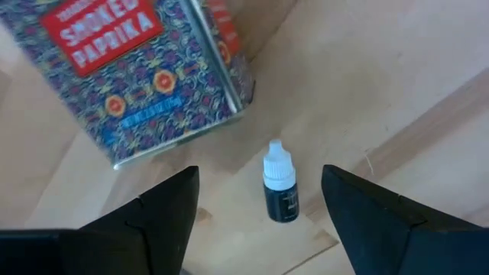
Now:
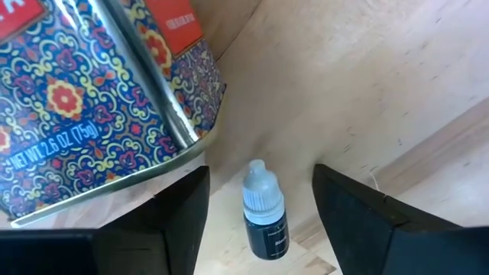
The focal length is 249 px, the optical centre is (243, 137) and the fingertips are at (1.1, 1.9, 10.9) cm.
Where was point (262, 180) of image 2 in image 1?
[279, 153]
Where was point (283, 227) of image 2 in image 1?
[294, 194]
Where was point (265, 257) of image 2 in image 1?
[279, 219]
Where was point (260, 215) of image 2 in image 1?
[276, 182]
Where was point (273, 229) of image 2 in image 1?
[287, 195]
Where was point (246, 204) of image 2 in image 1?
[266, 174]
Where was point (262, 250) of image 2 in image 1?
[277, 212]
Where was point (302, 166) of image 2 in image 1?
[309, 148]
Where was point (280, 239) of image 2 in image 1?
[291, 204]
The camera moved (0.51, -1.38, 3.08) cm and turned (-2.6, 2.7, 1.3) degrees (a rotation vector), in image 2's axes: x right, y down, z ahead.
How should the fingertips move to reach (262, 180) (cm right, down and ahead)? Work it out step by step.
In image 1: (279, 153)
Lens distortion: small
With the camera's turn undone = (279, 153) rotated by (2.6, -2.7, -1.3) degrees = (267, 141)
Shift in y = 141 - 180 = -39 px
Pixels from centre = 141 - 137 = 4 px
Depth = (focal length * move down - pixels from centre * move ahead) / shift = (249 * (-1.38) - 4 * 3.08) / (-39) = (-343.62 - 12.32) / (-39) = -355.94 / (-39) = 9.1 cm
Right of the camera = (x - centre x) * depth / focal length = (262 - 243) * 9.1 / 249 = 0.7 cm
Down from the camera = (y - centre y) * depth / focal length = (180 - 137) * 9.1 / 249 = 1.6 cm
Offset = (right, down, depth) - fingertips = (0.7, 1.6, 9.1) - (1.1, 1.9, 10.9) = (-0.4, -0.3, -1.8) cm
Between the fingers? yes
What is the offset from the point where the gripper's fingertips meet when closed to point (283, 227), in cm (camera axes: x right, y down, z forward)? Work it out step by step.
In image 1: (294, 194)
Lens distortion: small
With the camera's turn undone = (294, 194) rotated by (2.6, -2.7, -1.3) degrees = (283, 181)
Shift in y = 181 - 227 = -46 px
Pixels from centre = 181 - 137 = 44 px
Depth = (focal length * move down - pixels from centre * move ahead) / shift = (249 * (-1.38) - 44 * 3.08) / (-46) = (-343.62 - 135.52) / (-46) = -479.14 / (-46) = 10.4 cm
Right of the camera = (x - centre x) * depth / focal length = (283 - 243) * 10.4 / 249 = 1.7 cm
Down from the camera = (y - centre y) * depth / focal length = (227 - 137) * 10.4 / 249 = 3.8 cm
Offset = (right, down, depth) - fingertips = (1.7, 3.8, 10.4) - (1.1, 1.9, 10.9) = (0.6, 1.9, -0.5) cm
Between the fingers? maybe
